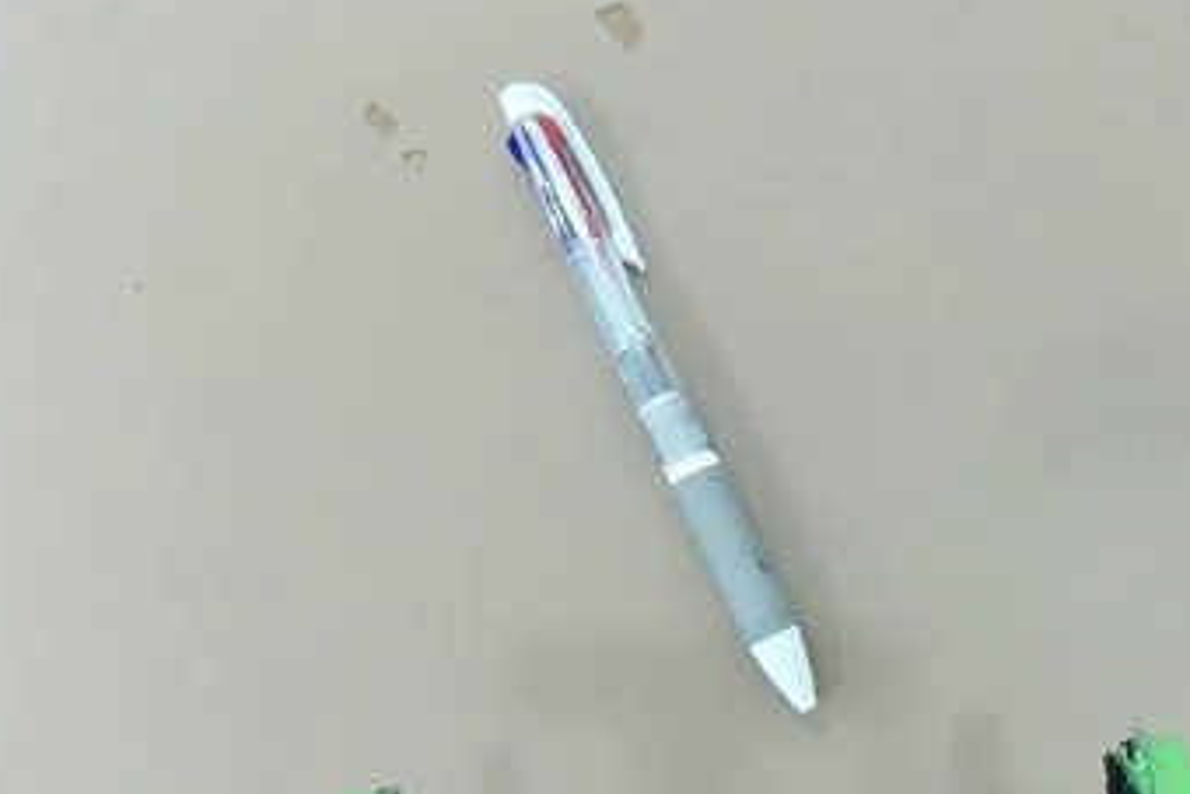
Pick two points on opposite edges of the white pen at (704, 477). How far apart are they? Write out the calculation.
True size ≈ 14.1 cm
Edge pixels: (523, 86), (812, 708)
Apparent size = √((812 − 523)² + (708 − 86)²) = 686 px
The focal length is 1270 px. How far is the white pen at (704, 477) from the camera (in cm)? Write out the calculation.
Depth = focal length × true size / apparent size = 1270 × 14.1 / 686 = 26.1 cm
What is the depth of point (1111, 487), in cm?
23.9
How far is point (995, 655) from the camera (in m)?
0.24
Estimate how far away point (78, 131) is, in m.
0.29
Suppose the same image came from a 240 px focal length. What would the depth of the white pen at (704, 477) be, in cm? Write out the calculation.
Depth = focal length × true size / apparent size = 240 × 14.1 / 686 = 4.9 cm
